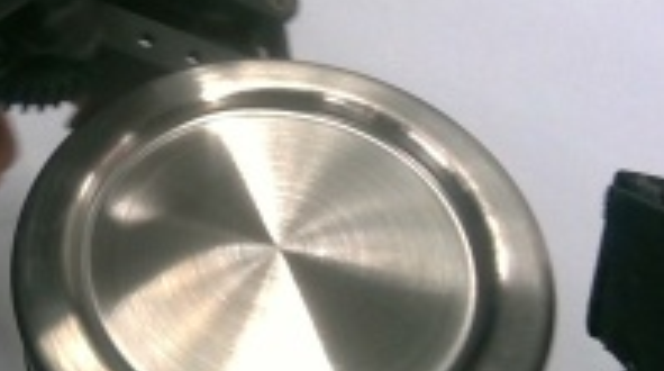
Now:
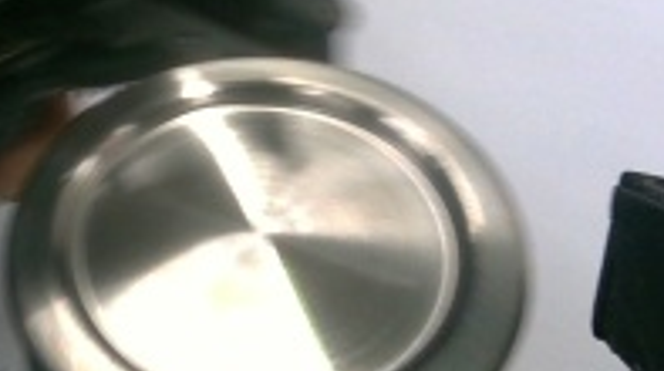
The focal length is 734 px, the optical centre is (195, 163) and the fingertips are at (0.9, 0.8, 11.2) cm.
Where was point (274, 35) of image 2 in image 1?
[226, 30]
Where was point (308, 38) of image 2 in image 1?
[262, 32]
